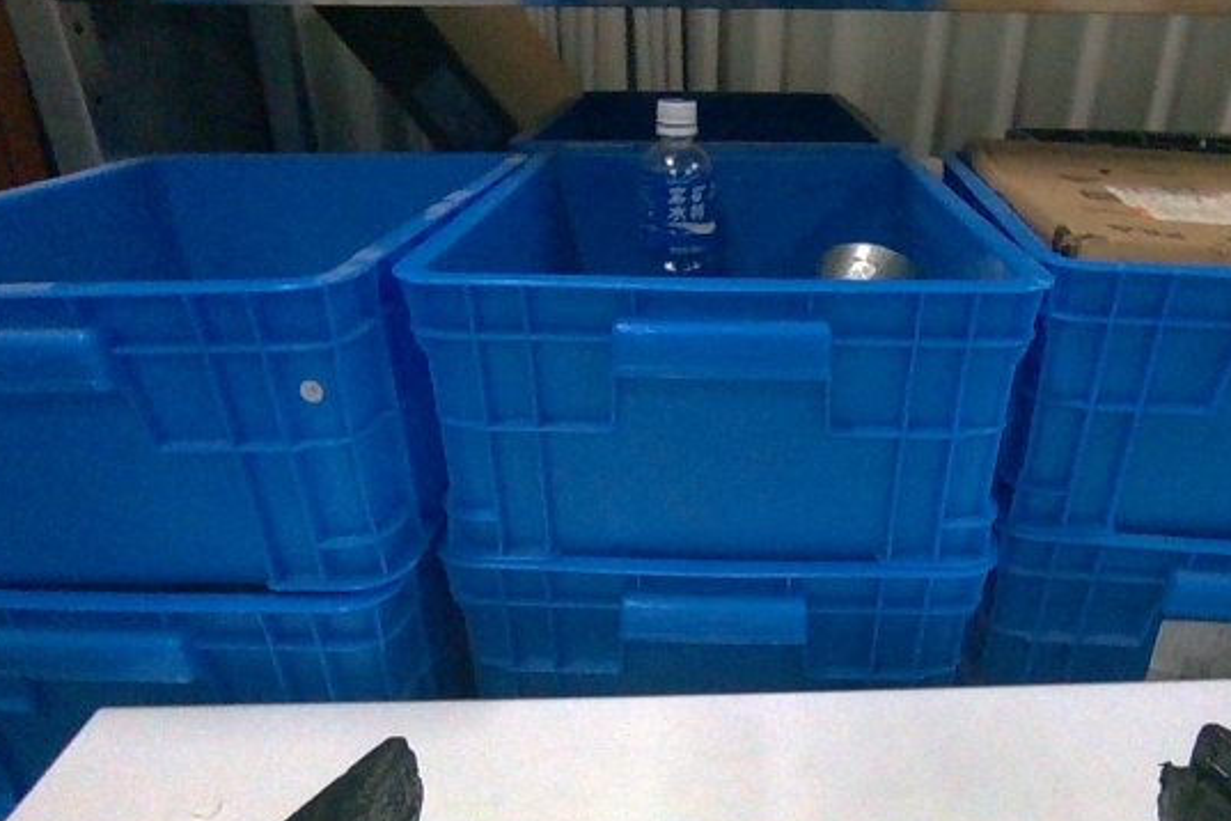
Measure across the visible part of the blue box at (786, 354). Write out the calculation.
Real size: about 28.9 cm
Opposite edges: (429, 354), (1021, 354)
Size in the image = 1021 - 429 = 592 px
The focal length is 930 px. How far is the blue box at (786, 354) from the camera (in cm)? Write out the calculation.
Distance = focal length * real size / size in the image = 930 * 28.9 / 592 = 45.4 cm
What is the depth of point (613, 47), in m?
1.685
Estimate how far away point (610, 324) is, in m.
0.439
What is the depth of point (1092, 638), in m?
0.584
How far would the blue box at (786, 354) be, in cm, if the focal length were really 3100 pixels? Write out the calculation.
Distance = focal length * real size / size in the image = 3100 * 28.9 / 592 = 151.3 cm
